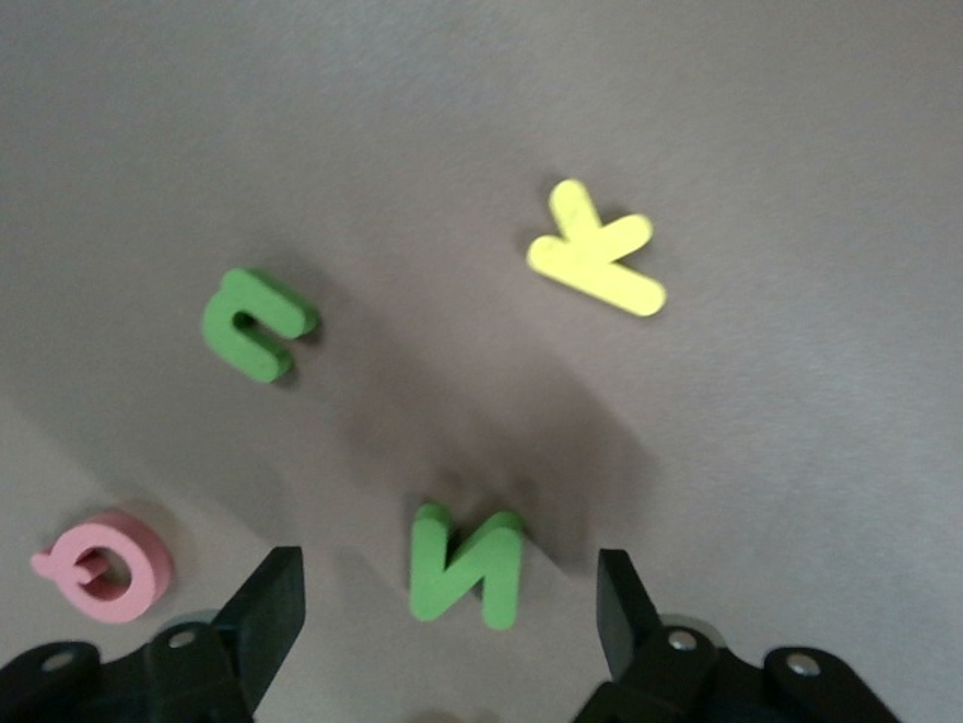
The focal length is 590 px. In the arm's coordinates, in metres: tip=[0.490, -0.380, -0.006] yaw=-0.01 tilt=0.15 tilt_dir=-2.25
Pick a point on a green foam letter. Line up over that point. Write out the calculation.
Green foam letter: at (489, 558)
Where the gripper would land: (449, 588)
Error right in the image ≈ 0.013 m
Error up in the image ≈ 0.013 m
Image right, in the arm's axes = (cos(yaw), sin(yaw)) = (cos(-0.01), sin(-0.01)) = (1.000, -0.010)
Image up, in the arm's axes = (-sin(yaw), cos(yaw)) = (0.010, 1.000)
Move = error right * image right + error up * image up = 0.013 * (1.000, -0.010) + 0.013 * (0.010, 1.000) = (0.013, 0.013) m
Target = tip + move = (0.490, -0.380) + (0.013, 0.013) = (0.503, -0.367) m
Length of the move = sqrt(0.013^2 + 0.013^2) = 0.018 m
Lined up before the move (within 0.02 m)? 0.018 < 0.02, so yes
